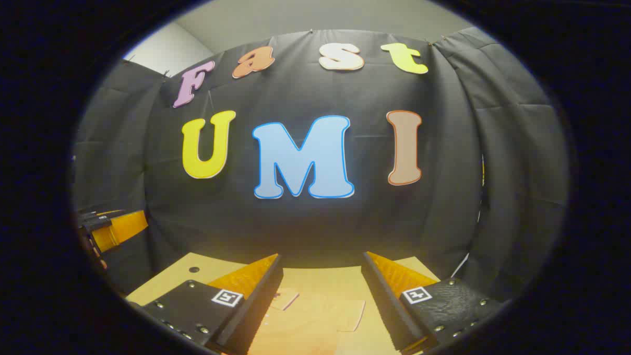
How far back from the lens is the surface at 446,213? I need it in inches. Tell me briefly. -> The estimated depth of the surface at 446,213 from the camera is 20.4 inches.
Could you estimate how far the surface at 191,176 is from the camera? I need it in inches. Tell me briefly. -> Looking through the camera, the surface at 191,176 is about 22.0 inches away.
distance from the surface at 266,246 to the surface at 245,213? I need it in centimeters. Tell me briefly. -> The distance of the surface at 266,246 from the surface at 245,213 is about 17.0 centimeters.
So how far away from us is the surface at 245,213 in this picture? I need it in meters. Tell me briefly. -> The estimated depth of the surface at 245,213 from the camera is 0.579 meters.
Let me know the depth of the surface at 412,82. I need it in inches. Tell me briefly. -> In camera coordinates, the surface at 412,82 has a depth of 20.9 inches.
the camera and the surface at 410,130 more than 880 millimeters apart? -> no
